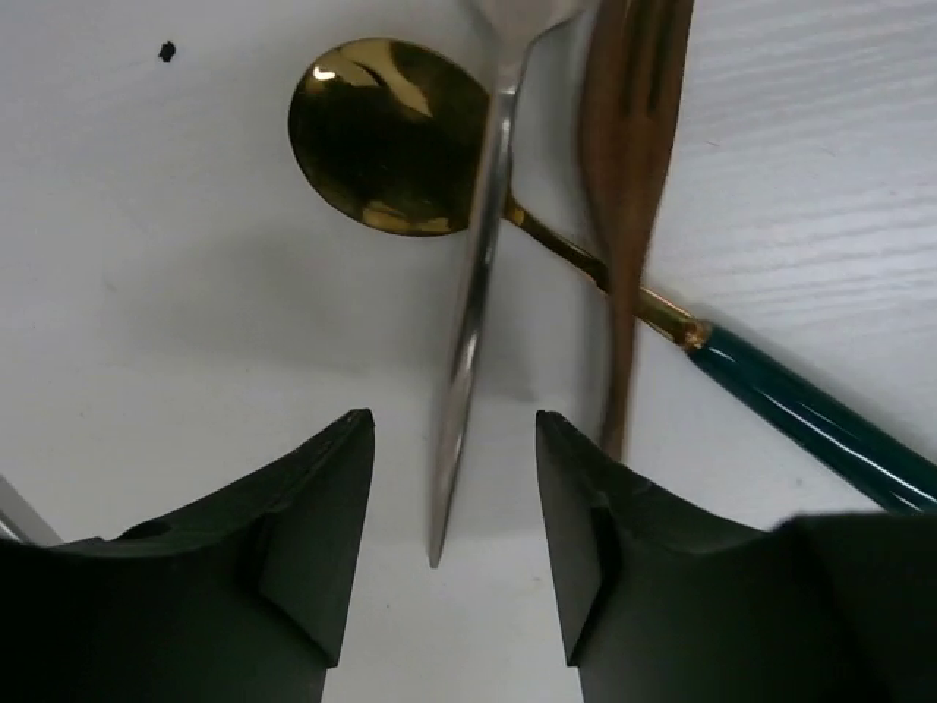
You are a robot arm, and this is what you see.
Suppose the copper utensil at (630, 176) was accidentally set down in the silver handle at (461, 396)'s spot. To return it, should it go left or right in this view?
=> right
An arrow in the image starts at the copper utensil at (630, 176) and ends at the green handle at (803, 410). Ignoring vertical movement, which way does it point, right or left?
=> right
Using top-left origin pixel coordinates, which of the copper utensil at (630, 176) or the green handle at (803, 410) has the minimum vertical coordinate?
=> the copper utensil
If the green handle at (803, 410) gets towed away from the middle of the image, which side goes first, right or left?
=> right
